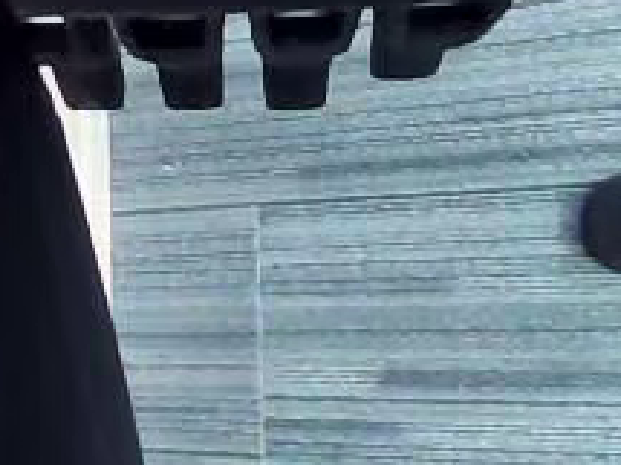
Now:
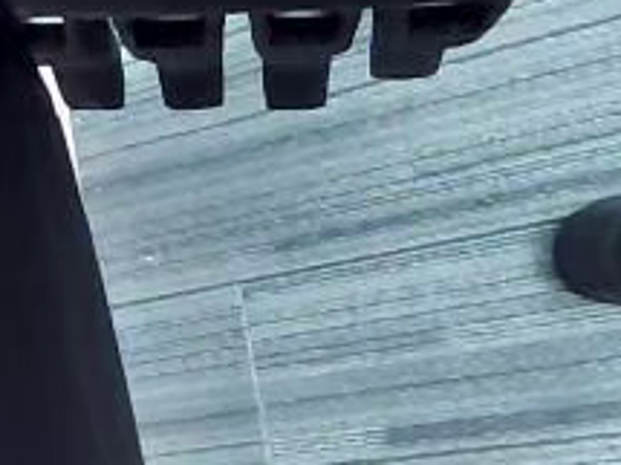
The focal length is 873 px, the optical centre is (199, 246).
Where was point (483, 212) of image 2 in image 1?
[517, 165]
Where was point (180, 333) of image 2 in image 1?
[189, 248]
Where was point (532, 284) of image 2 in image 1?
[553, 245]
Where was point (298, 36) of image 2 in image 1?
on the gripper
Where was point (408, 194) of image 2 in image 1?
[444, 138]
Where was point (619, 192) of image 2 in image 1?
out of view
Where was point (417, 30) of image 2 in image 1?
on the gripper
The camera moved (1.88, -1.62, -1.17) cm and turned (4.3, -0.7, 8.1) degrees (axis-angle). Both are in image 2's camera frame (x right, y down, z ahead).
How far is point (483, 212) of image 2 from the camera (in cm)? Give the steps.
Same point in image 1: (517, 165)
Lens distortion: small
Without the rotation = (517, 165) rotated by (-4.3, 0.7, -8.1) degrees = (517, 186)
Parallax in x = 517 - 483 = 34 px
Pixels from centre = 517 - 199 = 318 px
Depth = (focal length · move right - pixels from centre · move ahead) / parallax = (873 · 1.88 - 318 · (-1.17)) / 34 = (1641.24 - (-372.06)) / 34 = 2013.3 / 34 = 59.2 cm
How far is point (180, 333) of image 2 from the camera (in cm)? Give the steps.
Same point in image 1: (189, 248)
Lens distortion: small
Without the rotation = (189, 248) rotated by (-4.3, 0.7, -8.1) degrees = (205, 314)
Parallax in x = 205 - 180 = 25 px
Pixels from centre = 205 - 199 = 6 px
Depth = (focal length · move right - pixels from centre · move ahead) / parallax = (873 · 1.88 - 6 · (-1.17)) / 25 = (1641.24 - (-7.02)) / 25 = 1648.26 / 25 = 65.9 cm
